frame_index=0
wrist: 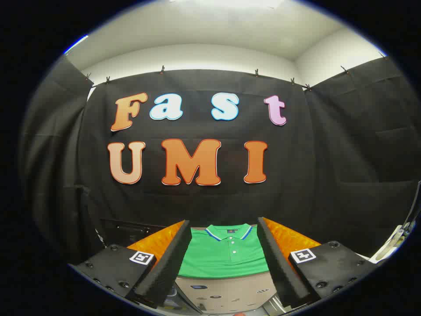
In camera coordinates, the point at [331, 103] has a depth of 76.4 centimeters.
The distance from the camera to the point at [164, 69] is 96.3 centimeters.
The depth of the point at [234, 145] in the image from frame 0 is 91.2 centimeters.
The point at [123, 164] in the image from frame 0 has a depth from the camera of 87.2 centimeters.
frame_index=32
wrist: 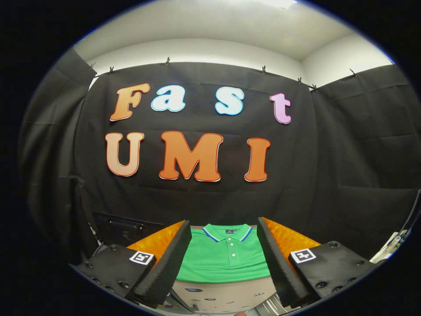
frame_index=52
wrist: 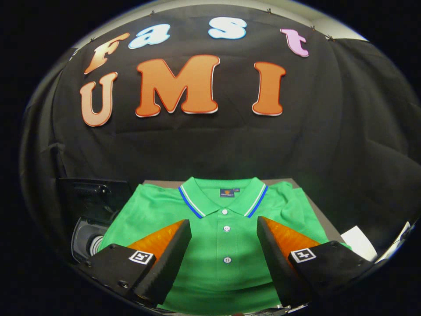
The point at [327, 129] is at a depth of 60.3 centimeters.
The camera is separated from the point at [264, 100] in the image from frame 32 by 89.8 centimeters.
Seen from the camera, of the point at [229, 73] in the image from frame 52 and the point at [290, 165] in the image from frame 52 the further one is the point at [290, 165] in the image from frame 52.
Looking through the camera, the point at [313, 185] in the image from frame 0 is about 91.4 centimeters away.
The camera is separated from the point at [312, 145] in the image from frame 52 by 65.0 centimeters.
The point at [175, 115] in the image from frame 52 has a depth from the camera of 60.3 centimeters.
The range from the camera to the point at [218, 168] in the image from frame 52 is 71.6 centimeters.
